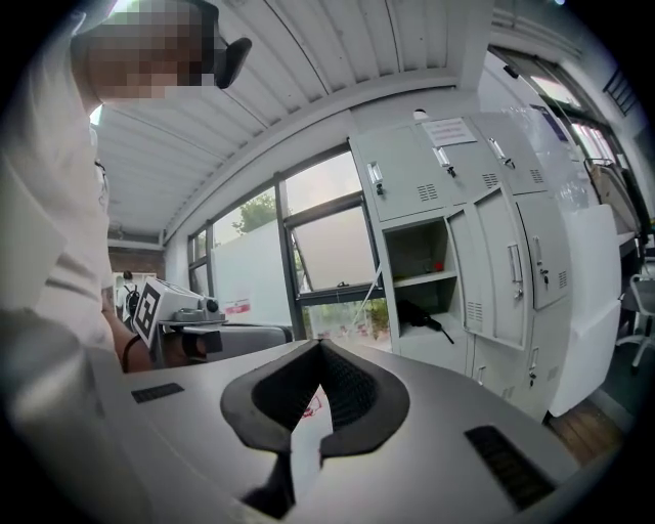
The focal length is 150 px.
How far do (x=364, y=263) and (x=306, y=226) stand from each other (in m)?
0.75

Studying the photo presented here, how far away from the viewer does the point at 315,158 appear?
1612 mm

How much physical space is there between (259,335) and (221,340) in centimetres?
3.7

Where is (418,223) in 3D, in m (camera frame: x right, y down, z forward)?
(0.362, -0.146, 0.544)

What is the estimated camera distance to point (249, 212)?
2.03 m

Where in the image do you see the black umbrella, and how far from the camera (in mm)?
(417, 314), 637 mm

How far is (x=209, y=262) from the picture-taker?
2.32m

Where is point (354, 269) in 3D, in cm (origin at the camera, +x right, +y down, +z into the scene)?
(28.1, 8.7, 148.4)

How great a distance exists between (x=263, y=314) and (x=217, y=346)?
1888 mm

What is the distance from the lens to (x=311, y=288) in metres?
1.67

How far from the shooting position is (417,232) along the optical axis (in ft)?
2.87

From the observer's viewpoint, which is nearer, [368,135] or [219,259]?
[368,135]

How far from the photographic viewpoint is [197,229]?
265.4 centimetres

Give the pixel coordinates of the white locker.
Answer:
(410,174)

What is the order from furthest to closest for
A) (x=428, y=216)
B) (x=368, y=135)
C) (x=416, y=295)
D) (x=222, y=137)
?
(x=222, y=137) → (x=416, y=295) → (x=368, y=135) → (x=428, y=216)

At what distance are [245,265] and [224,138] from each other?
5.352 feet

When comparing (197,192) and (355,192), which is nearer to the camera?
(355,192)

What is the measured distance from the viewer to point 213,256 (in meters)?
2.38

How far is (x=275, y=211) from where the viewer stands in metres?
1.80
